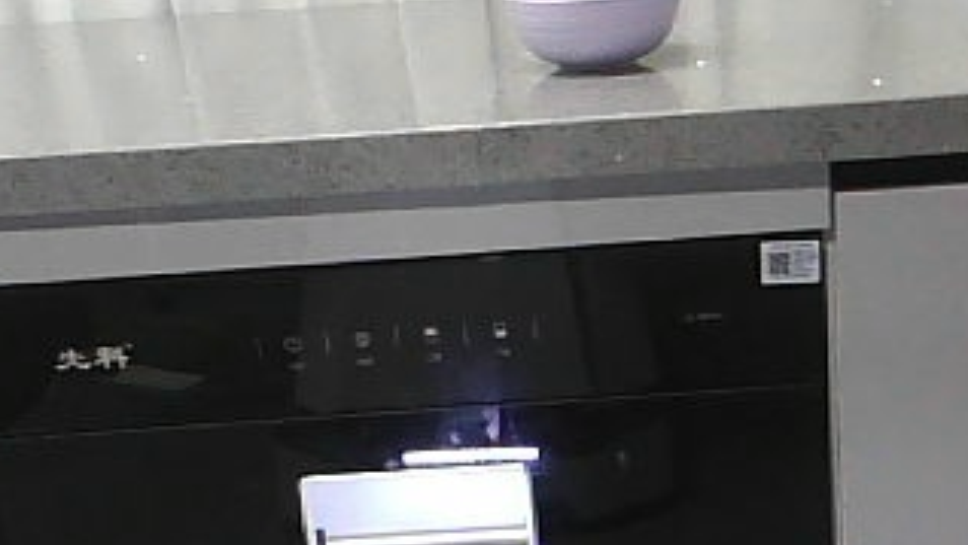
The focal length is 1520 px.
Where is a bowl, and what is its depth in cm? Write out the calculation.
Position in the image: (582, 22)
Edge pixels: (515, 21), (671, 21)
Size in pixels = 671 - 515 = 156 px
Actual size ≈ 11.1 cm
Depth = focal length · actual size / size in pixels = 1520 · 11.1 / 156 = 108.2 cm
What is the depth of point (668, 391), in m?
1.05
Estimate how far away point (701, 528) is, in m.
1.09
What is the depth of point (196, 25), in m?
1.49
